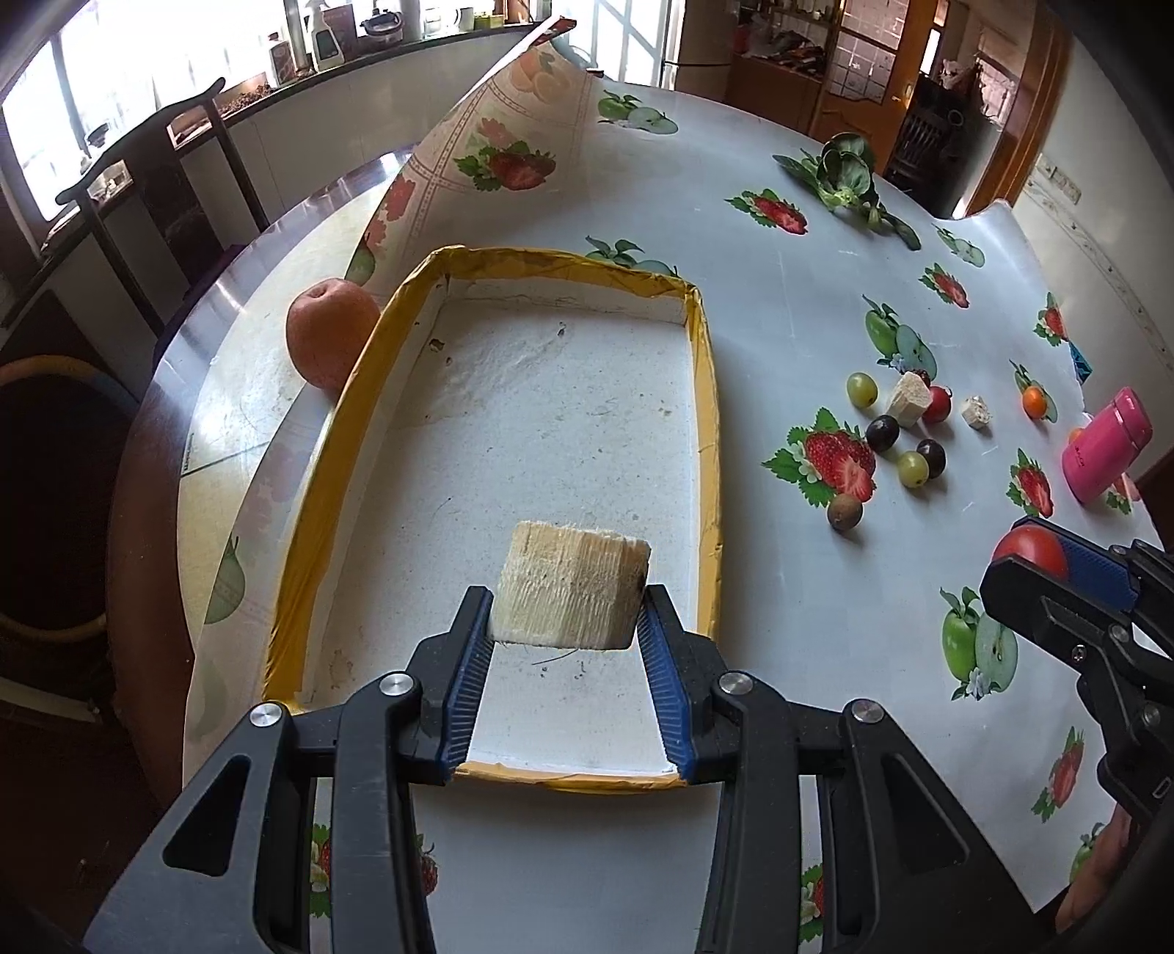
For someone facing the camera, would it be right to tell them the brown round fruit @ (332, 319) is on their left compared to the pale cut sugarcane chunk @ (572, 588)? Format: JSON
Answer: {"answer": "no"}
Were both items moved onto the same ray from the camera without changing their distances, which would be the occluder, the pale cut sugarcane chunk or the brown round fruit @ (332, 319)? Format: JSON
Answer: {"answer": "the pale cut sugarcane chunk"}
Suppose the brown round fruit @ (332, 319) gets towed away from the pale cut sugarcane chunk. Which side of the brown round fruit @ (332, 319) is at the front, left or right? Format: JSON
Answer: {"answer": "left"}
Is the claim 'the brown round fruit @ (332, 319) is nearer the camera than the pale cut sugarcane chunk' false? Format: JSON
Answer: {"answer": "yes"}
